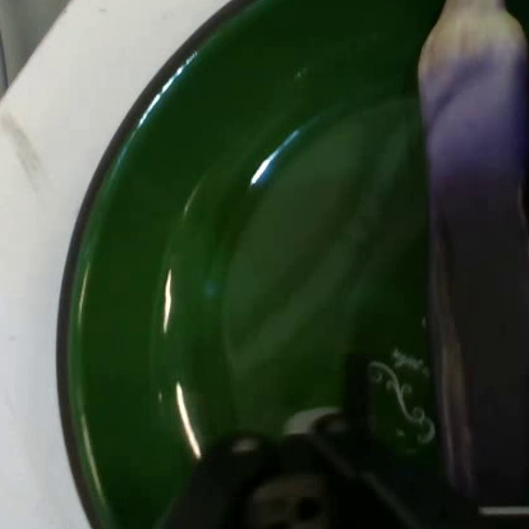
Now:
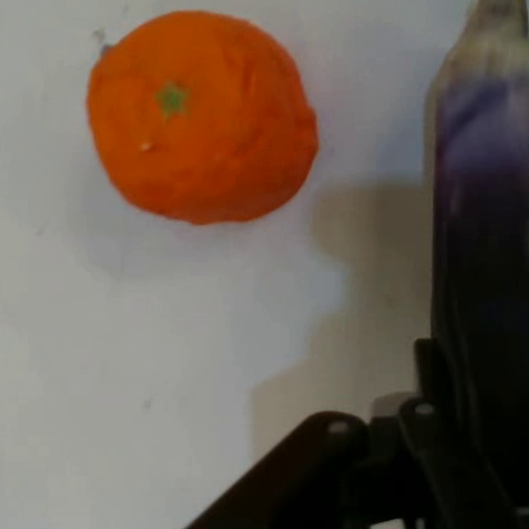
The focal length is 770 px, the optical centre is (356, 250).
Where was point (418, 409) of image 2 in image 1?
on the gripper
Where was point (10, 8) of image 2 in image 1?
out of view
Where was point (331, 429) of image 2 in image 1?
on the gripper
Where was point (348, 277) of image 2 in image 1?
out of view
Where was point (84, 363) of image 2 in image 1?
out of view
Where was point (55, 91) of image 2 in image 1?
out of view
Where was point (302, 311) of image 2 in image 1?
out of view
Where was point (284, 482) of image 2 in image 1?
on the gripper
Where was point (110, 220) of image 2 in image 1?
out of view
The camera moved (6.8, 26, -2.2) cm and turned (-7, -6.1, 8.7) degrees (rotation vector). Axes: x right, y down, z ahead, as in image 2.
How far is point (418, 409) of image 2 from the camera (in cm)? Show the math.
In image 1: it moves with the camera, so can't triangulate
Estimated depth ≈ 13.6 cm
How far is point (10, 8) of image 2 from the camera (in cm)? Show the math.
In image 1: out of view, so can't triangulate
Estimated depth ≈ 27.8 cm
